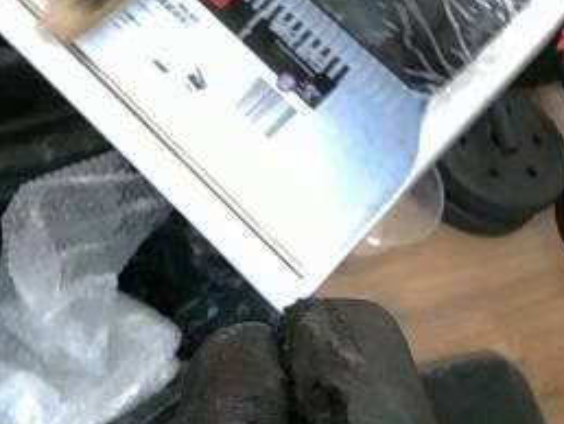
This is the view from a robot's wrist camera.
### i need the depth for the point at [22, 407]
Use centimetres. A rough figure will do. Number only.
62

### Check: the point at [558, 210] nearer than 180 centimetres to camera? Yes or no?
Yes

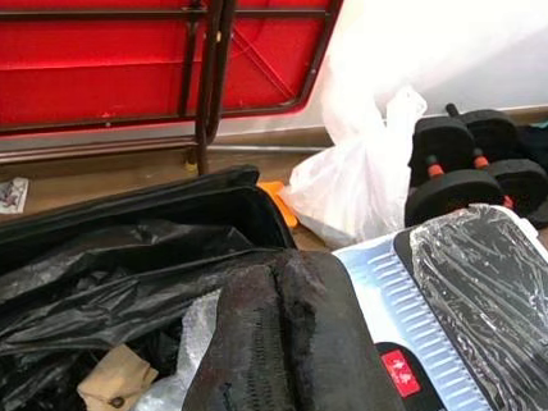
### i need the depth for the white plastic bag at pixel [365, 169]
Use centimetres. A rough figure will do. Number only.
102

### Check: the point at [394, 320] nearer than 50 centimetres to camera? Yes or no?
Yes

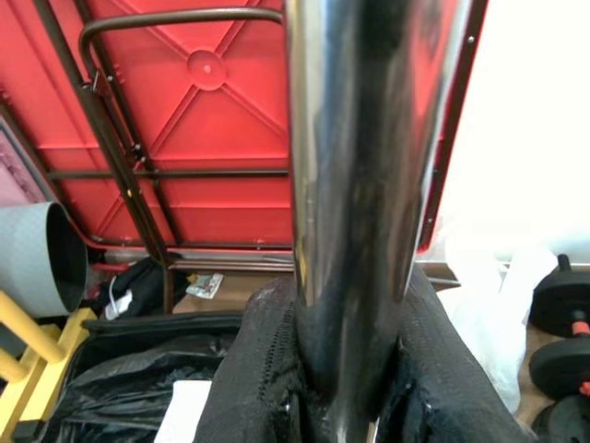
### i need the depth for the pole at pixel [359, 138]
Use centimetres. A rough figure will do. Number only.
6

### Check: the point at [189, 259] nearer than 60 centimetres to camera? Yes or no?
No

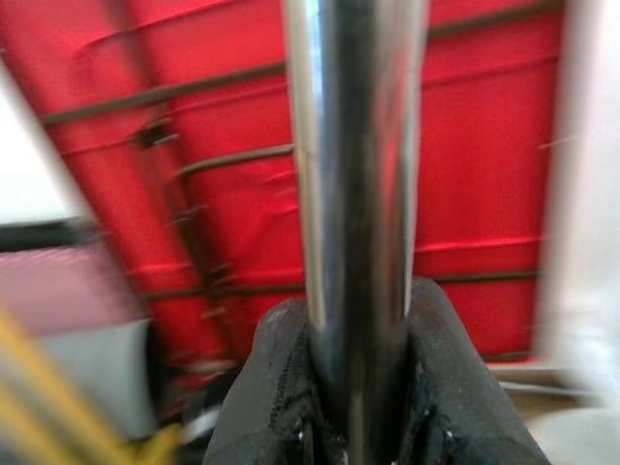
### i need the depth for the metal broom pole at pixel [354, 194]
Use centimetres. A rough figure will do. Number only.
6

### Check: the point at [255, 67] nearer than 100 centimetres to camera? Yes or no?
Yes

